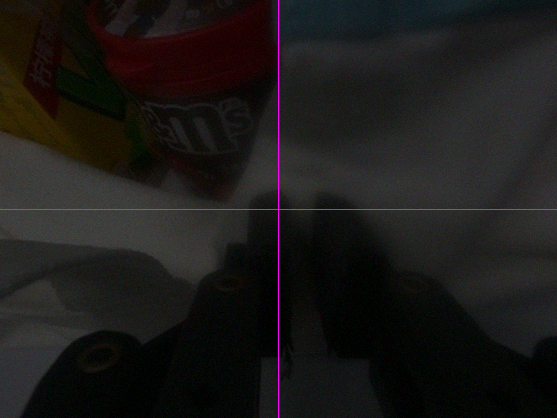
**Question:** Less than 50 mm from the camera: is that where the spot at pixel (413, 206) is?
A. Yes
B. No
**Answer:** B.

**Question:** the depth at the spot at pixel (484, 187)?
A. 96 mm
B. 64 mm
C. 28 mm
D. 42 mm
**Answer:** A.

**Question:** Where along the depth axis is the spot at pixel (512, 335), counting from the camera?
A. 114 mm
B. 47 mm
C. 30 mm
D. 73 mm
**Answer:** A.

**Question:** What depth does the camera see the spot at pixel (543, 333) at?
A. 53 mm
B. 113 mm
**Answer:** B.

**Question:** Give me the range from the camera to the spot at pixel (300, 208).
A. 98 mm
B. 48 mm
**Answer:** A.

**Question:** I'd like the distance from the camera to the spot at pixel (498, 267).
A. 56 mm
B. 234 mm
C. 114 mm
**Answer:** C.

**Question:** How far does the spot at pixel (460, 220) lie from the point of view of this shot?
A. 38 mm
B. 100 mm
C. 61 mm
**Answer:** B.

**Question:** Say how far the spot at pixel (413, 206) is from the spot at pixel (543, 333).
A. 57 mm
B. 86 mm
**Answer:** A.

